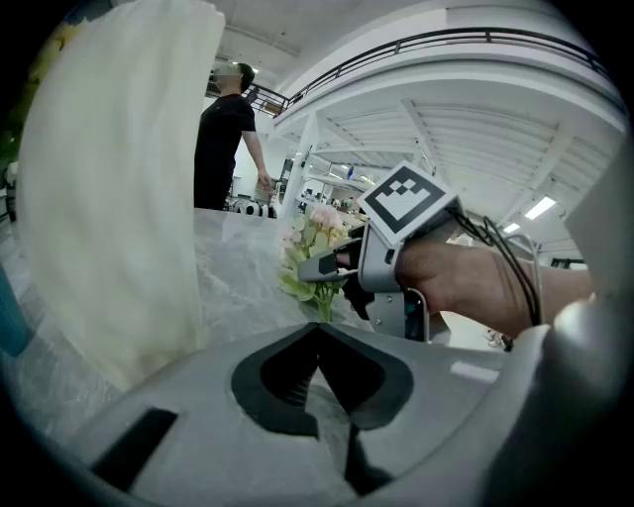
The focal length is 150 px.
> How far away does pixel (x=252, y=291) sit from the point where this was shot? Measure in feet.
0.7
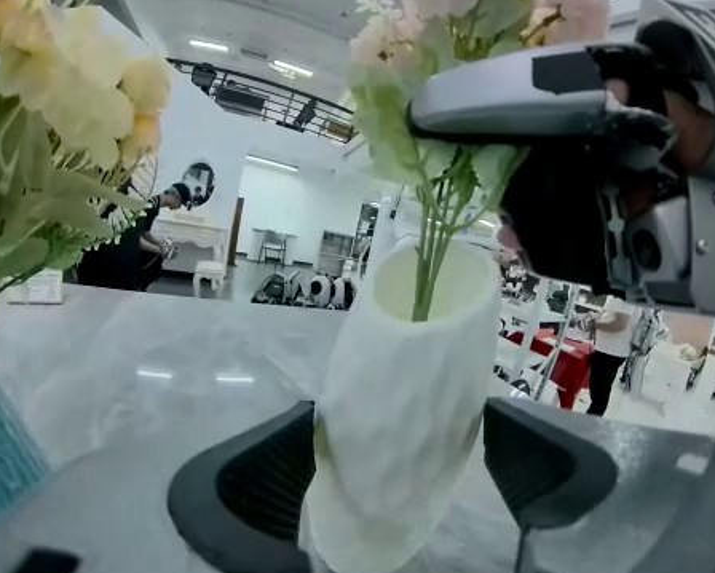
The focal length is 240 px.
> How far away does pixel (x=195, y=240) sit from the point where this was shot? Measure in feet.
8.7
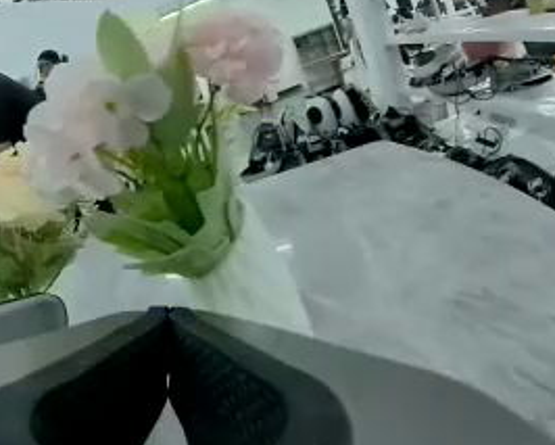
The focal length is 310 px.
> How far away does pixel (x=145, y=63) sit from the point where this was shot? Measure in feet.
0.3
